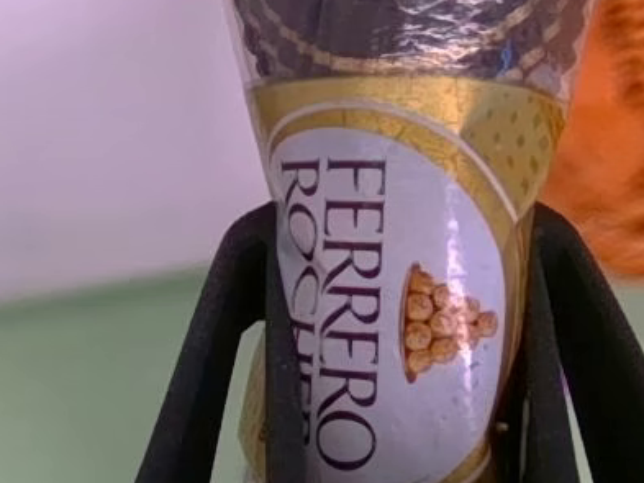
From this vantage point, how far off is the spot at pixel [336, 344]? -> 9.3 cm
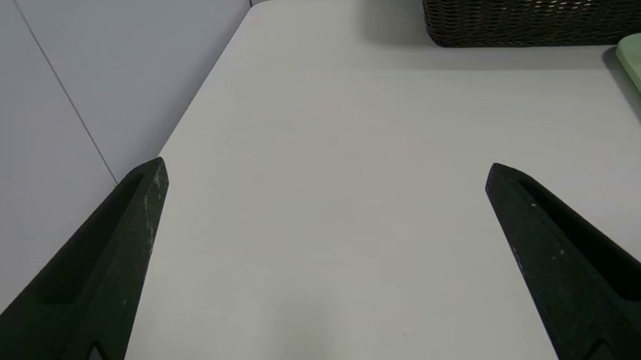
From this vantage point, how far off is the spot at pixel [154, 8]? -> 40.7 cm
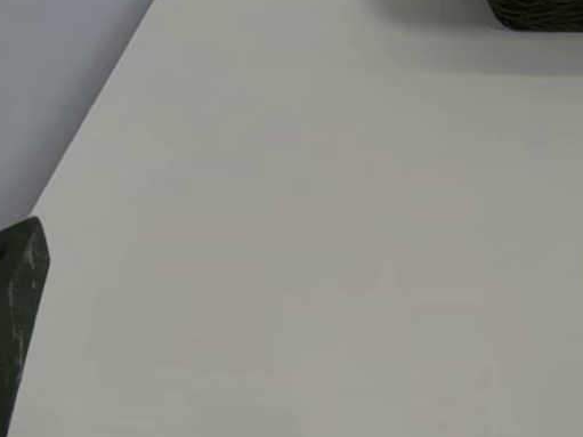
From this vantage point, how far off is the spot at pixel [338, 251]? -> 36.6 cm
